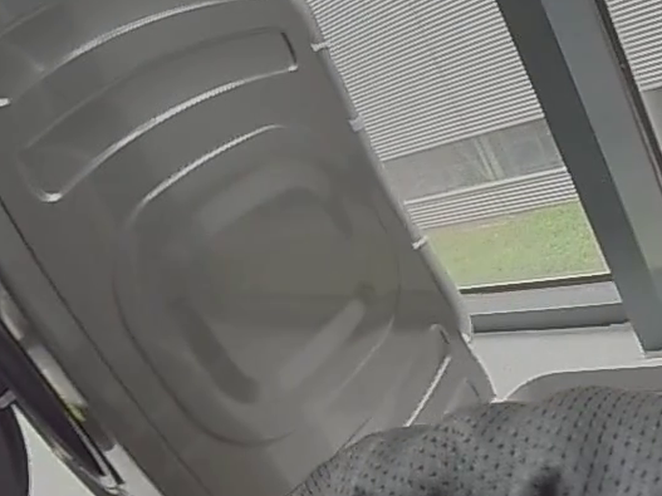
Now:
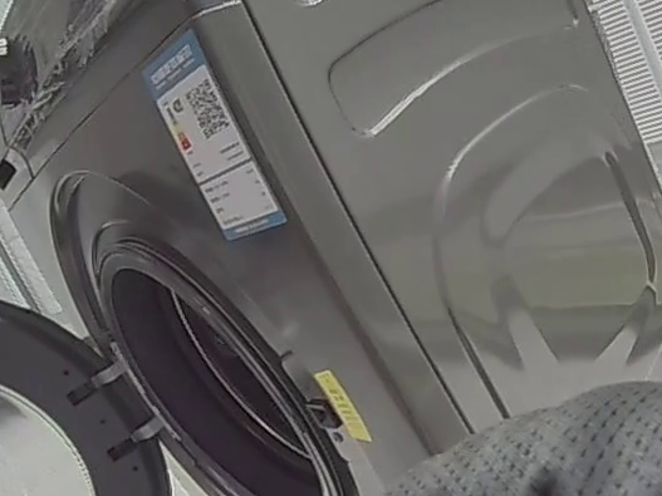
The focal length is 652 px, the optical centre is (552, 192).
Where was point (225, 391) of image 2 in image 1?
hidden
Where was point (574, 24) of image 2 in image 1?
[296, 65]
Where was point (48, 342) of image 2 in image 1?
out of view
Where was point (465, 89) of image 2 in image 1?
[155, 147]
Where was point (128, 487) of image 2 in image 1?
out of view
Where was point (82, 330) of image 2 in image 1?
out of view
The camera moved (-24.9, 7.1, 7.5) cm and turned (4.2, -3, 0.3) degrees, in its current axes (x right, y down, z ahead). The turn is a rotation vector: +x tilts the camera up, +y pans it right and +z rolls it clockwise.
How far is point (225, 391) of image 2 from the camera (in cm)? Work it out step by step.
Match in image 1: hidden, so can't triangulate
Estimated depth ≈ 67.4 cm
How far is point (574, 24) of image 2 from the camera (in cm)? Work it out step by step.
Match in image 1: (296, 65)
Lens distortion: too large to triangulate
Estimated depth ≈ 58.2 cm
